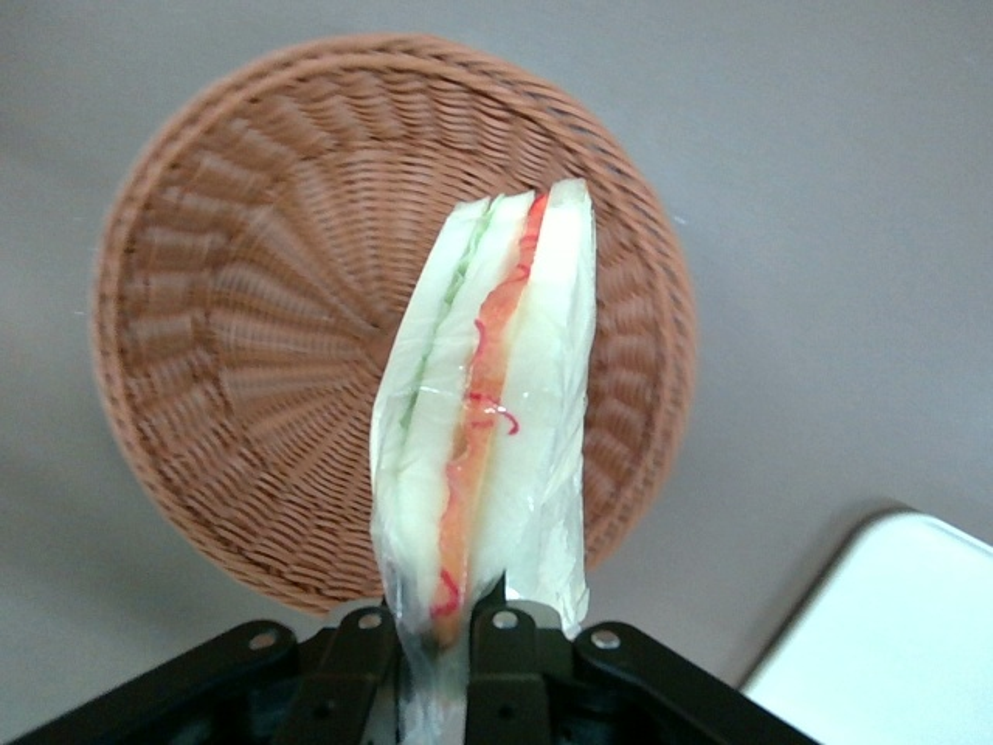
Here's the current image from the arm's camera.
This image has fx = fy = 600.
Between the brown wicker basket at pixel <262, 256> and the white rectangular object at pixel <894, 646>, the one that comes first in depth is the brown wicker basket.
